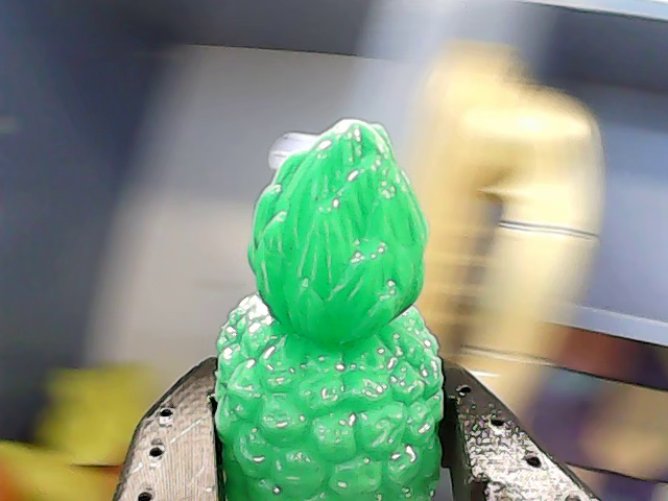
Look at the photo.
the spot at pixel (96, 373) depth estimate (m)	0.487
the spot at pixel (303, 125) z-depth (m)	0.452
the spot at pixel (220, 306) observed depth (m)	0.471
the spot at pixel (96, 373) distance from the spot at pixel (220, 306) (m)	0.109
